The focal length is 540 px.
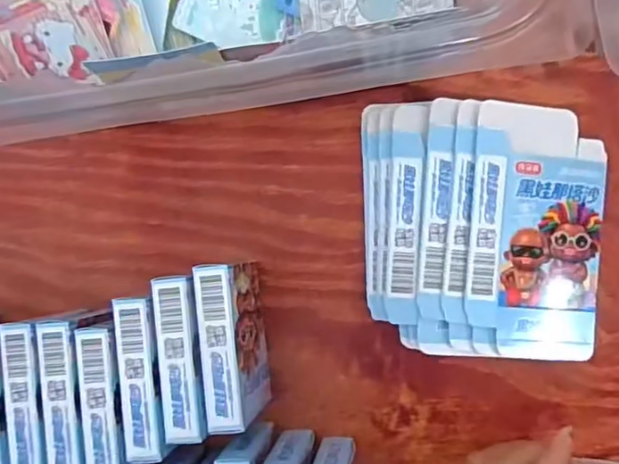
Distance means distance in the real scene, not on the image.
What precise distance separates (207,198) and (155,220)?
4.0 centimetres

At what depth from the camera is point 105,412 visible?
30.9 cm

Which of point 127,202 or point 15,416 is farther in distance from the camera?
point 127,202

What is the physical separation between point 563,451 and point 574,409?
6.6 centimetres

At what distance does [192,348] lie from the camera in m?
0.301

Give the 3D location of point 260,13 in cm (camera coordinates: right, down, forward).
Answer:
(-2.8, -12.5, 31.1)

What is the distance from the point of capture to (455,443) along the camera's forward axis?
0.344m

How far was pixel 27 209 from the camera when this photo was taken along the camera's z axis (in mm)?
383

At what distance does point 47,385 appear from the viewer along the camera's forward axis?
31.3 cm

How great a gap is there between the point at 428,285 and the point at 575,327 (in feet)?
0.304

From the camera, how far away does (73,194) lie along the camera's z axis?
1.252ft

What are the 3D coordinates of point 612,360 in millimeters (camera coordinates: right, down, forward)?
(184, 78, 330)

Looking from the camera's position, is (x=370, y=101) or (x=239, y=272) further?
(x=370, y=101)

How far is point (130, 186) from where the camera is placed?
37.6cm

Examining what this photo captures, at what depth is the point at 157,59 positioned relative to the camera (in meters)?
0.243

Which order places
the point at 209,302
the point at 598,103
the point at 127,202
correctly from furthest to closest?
the point at 127,202 > the point at 598,103 > the point at 209,302

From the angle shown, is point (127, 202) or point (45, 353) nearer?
point (45, 353)

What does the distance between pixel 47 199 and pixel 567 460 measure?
0.360m

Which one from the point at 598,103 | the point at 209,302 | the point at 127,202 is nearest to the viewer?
the point at 209,302

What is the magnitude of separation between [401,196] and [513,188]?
65mm

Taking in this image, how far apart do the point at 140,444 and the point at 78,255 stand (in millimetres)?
148

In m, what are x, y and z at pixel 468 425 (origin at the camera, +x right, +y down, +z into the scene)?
(0.100, 0.122, 0.343)

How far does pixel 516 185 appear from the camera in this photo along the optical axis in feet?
1.053
